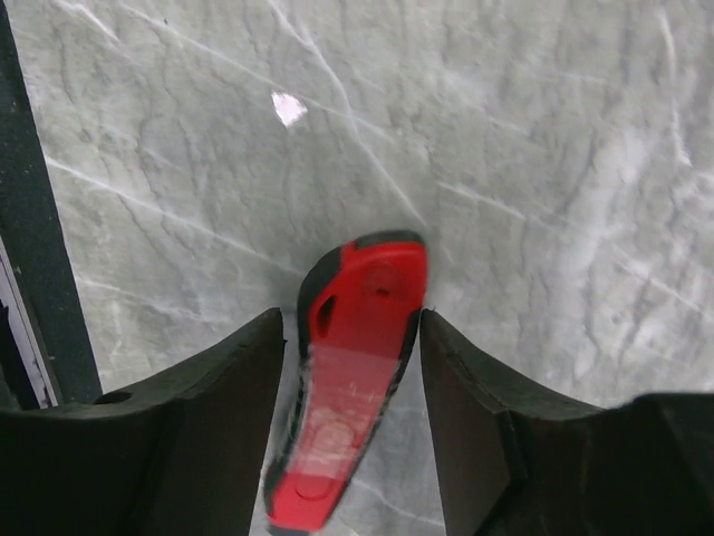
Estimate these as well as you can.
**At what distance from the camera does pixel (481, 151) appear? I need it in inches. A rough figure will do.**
5 inches.

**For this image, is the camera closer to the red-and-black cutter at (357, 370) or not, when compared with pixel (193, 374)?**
No.

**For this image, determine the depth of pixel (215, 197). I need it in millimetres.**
Looks like 136 millimetres.

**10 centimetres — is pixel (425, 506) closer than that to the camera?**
No.

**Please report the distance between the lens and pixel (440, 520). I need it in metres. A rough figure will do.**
About 0.22 metres from the camera.

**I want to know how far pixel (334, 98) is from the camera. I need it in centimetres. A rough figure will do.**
About 12 centimetres from the camera.

